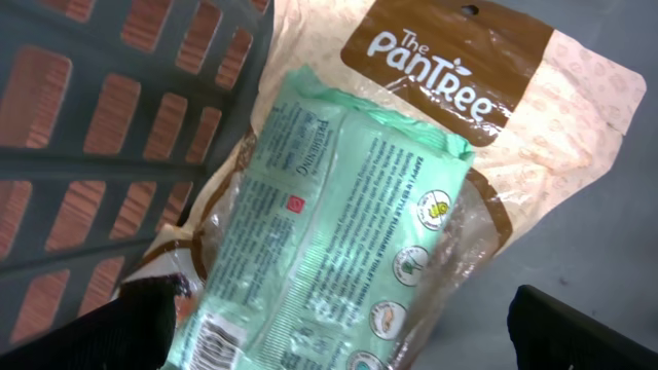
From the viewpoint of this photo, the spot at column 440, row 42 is 13.2 cm away.
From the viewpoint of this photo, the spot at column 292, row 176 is 11.1 cm away.
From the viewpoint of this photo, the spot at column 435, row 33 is 13.3 cm away.
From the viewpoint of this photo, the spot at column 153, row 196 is 13.9 cm away.
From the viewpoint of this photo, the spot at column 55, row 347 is 6.0 cm away.
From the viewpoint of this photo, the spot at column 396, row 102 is 12.6 cm away.
